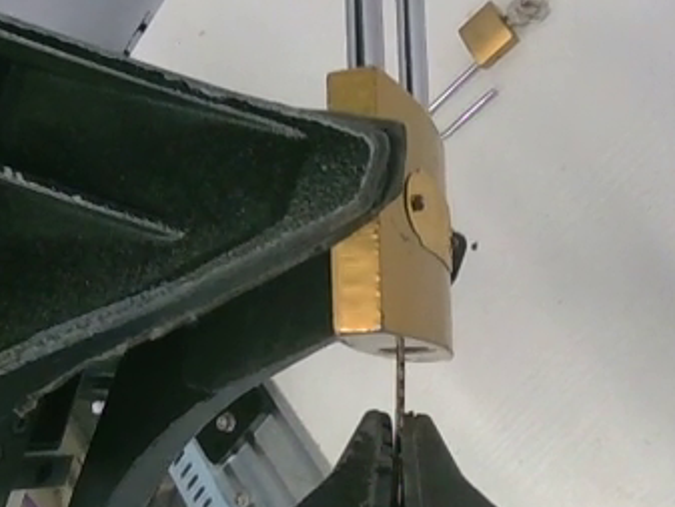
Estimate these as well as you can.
### Verify: the spot at (527, 491) has smaller depth from the camera than the spot at (321, 93). Answer yes or no.
Yes

### Now find how far the spot at (91, 325) is from the spot at (165, 173). Use centimetres.
That's roughly 2.8cm.

### Work out which of the spot at (91, 325) and the spot at (317, 97) is closer to the camera.
It looks like the spot at (91, 325) is nearer.

### Is the spot at (673, 401) farther from the camera than the spot at (165, 173)? Answer yes or no.
Yes

### Report the depth value at the spot at (379, 469). Use centimetres.
I'd say 10.7cm.

### Taking depth into account, what's the distance between the spot at (317, 97) and the spot at (673, 401) in centimetres?
I'd say 31.4cm.

